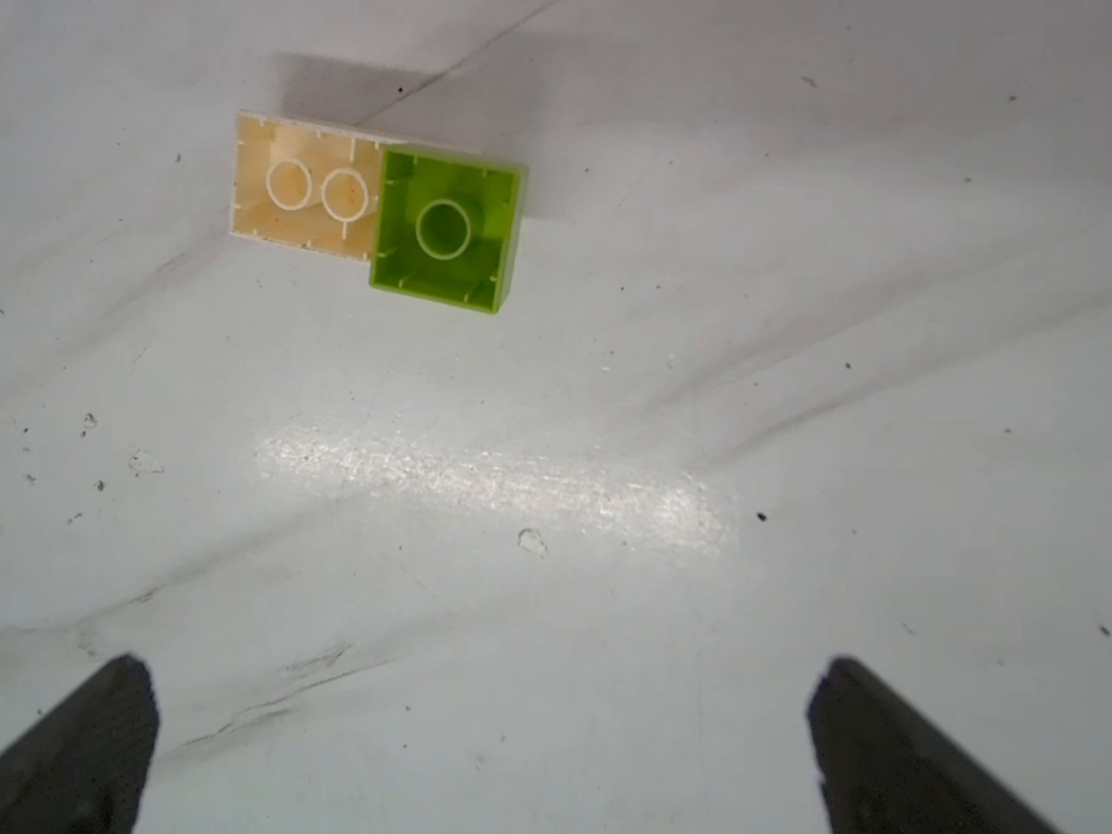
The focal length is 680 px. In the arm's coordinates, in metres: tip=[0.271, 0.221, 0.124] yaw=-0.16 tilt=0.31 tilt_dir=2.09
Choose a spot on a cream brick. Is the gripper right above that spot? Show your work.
Cream brick: pixel (300, 187)
Going straight down, the gripper lands at: (561, 413)
Error right in the image ≈ -0.069 m
Error up in the image ≈ 0.062 m
Image right, in the arm's axes = (cos(yaw), sin(yaw)) = (cos(-0.16), sin(-0.16)) = (0.987, -0.159)
Image up, in the arm's axes = (-sin(yaw), cos(yaw)) = (0.159, 0.987)
Move = error right × image right + error up × image up = -0.069 × (0.987, -0.159) + 0.062 × (0.159, 0.987) = (-0.058, 0.072) m
Goal = tip + move = (0.271, 0.221) + (-0.058, 0.072) = (0.213, 0.293) m
Length of the move = √((-0.058)² + 0.072²) = 0.092 m
Lined up (within 0.02 m)? 0.092 ≥ 0.02, so no
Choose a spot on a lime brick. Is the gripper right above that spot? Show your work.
Lime brick: pixel (445, 229)
Going straight down, the gripper lands at: (561, 413)
Error right in the image ≈ -0.025 m
Error up in the image ≈ 0.055 m
Image right, in the arm's axes = (cos(yaw), sin(yaw)) = (cos(-0.16), sin(-0.16)) = (0.987, -0.159)
Image up, in the arm's axes = (-sin(yaw), cos(yaw)) = (0.159, 0.987)
Move = error right × image right + error up × image up = -0.025 × (0.987, -0.159) + 0.055 × (0.159, 0.987) = (-0.016, 0.058) m
Goal = tip + move = (0.271, 0.221) + (-0.016, 0.058) = (0.255, 0.279) m
Length of the move = √((-0.016)² + 0.058²) = 0.060 m
Lined up (within 0.02 m)? 0.060 ≥ 0.02, so no
